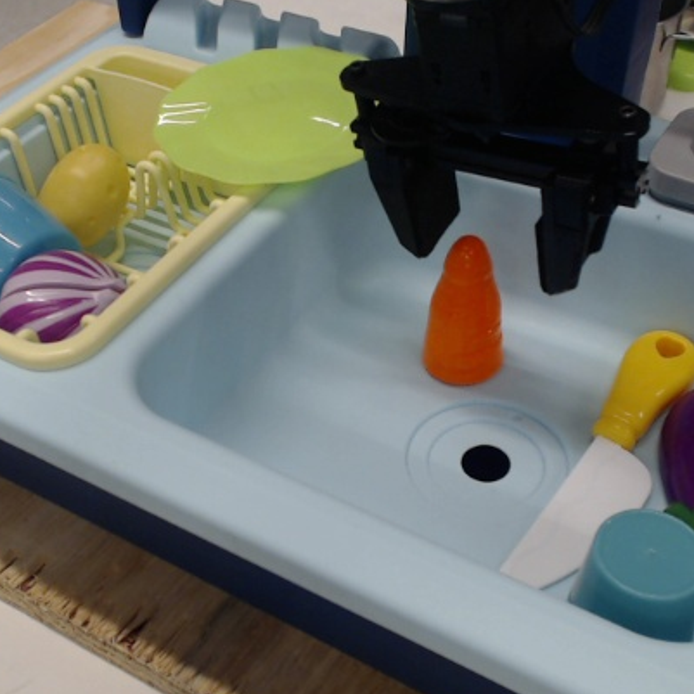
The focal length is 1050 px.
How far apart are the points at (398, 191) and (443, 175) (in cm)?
2.6
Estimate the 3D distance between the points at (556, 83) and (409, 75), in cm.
4.7
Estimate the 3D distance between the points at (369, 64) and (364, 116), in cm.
1.7
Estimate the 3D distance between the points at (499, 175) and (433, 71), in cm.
4.3
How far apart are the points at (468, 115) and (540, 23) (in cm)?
3.2
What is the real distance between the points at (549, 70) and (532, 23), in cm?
2.1
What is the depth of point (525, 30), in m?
0.295
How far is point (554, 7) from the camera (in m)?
0.307
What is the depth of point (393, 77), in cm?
33.0
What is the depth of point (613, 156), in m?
0.312
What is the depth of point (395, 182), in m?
0.346
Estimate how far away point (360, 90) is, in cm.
33.2
